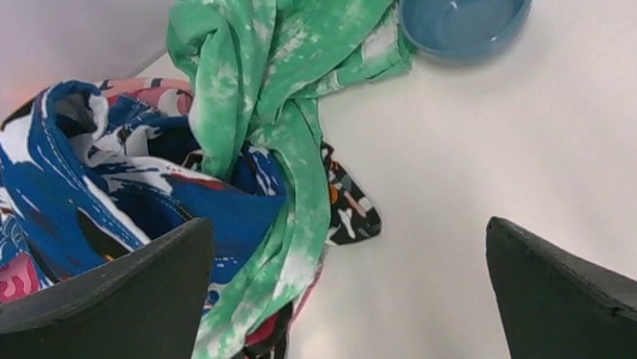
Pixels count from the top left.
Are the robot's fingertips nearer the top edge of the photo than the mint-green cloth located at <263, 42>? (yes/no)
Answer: No.
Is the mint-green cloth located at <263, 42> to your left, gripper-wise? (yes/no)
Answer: Yes.
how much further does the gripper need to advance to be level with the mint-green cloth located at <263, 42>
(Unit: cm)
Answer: 33cm from the fingertips.
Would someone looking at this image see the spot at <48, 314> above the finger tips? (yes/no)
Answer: No.
